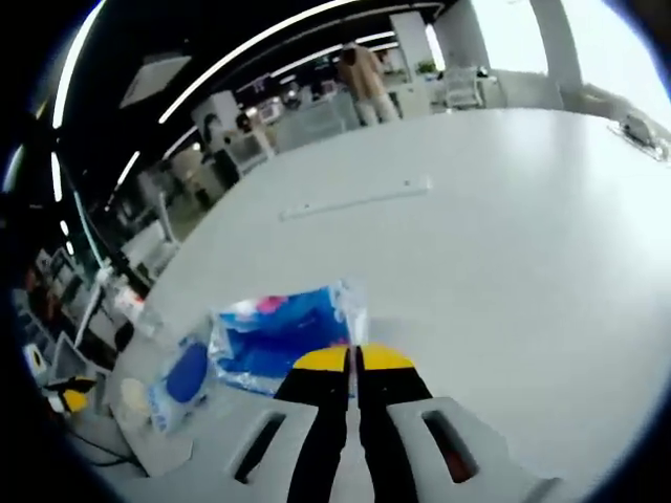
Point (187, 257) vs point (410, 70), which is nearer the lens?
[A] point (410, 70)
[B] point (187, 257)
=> B
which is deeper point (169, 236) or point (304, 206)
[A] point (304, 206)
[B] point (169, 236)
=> B
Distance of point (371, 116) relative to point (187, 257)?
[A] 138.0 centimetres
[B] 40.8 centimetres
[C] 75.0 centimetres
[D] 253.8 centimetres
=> D
